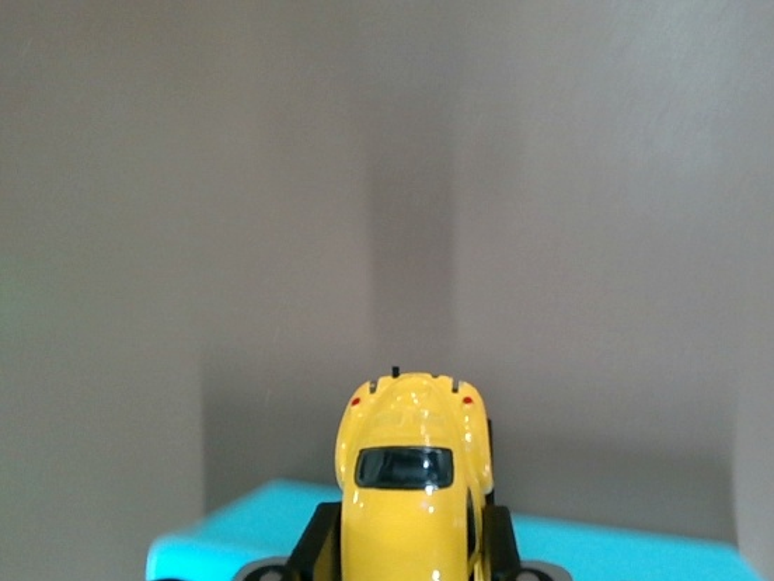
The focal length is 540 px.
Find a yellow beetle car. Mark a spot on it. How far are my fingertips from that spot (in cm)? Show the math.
Where the fingertips would meet: at (416, 536), depth ~ 16.4 cm
Yellow beetle car: at (412, 438), depth ~ 14.5 cm
Forward = object depth - fingertip depth = 14.5 - 16.4 = -1.9 cm
Right of the fingertips ~ 0.0 cm
Down from the fingertips ~ -3.3 cm
Straight-line distance = sqrt(forward**2 + right**2 + down**2) = sqrt((-1.9)**2 + 0.0**2 + (-3.3)**2) = 3.8 cm
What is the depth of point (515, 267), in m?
0.316
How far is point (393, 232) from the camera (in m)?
0.324
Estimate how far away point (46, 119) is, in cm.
34.9
